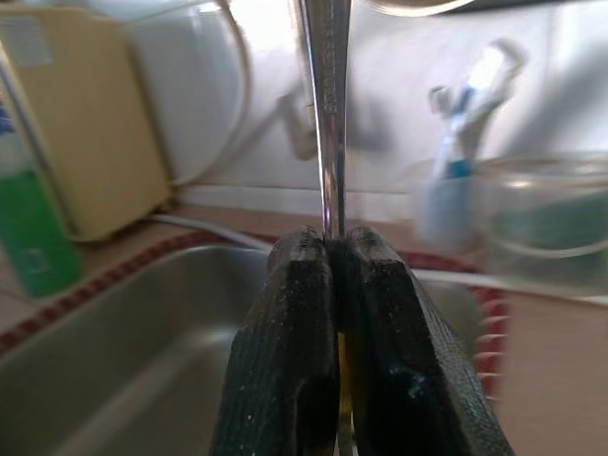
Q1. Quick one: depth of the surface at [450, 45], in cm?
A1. Somewhere near 35.3 cm.

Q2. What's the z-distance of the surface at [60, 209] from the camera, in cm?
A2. Close to 48.2 cm.

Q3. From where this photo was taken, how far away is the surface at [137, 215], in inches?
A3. The depth is 21.6 in.

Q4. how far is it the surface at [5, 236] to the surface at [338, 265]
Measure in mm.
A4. It comes to 445 mm.

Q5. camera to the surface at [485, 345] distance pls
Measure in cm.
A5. About 27.0 cm from the camera.

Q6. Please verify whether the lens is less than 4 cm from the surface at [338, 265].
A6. No.

